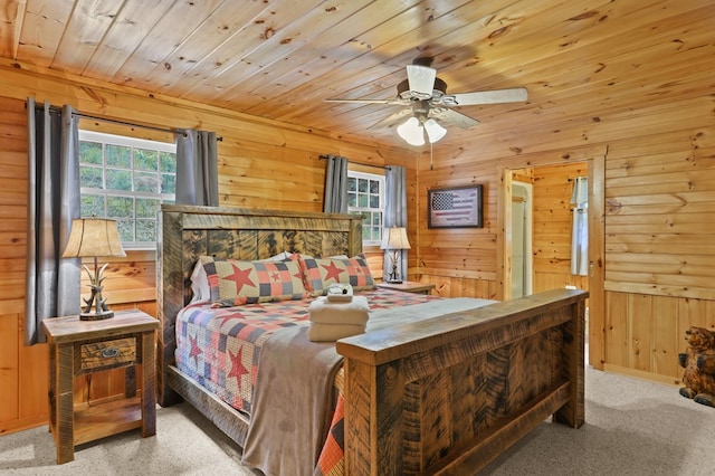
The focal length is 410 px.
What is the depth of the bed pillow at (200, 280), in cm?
305.7
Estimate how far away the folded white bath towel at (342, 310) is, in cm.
188.0
